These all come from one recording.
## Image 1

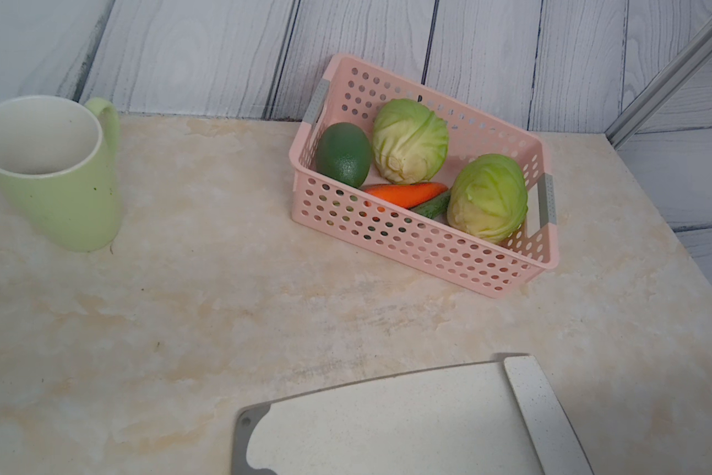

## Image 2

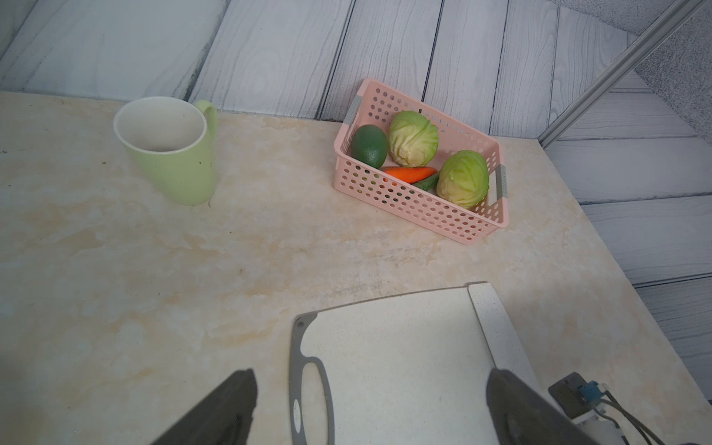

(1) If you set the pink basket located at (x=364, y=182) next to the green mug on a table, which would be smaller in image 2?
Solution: The green mug.
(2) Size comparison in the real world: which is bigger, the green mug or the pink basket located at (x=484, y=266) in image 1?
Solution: The pink basket.
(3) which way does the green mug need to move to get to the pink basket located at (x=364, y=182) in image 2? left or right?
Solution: Right.
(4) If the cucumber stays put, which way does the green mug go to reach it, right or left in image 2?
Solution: Right.
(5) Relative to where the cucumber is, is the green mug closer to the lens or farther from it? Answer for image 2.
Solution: Closer.
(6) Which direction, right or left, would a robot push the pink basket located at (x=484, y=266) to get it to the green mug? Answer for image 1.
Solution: Left.
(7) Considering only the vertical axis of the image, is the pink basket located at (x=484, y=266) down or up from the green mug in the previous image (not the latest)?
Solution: Down.
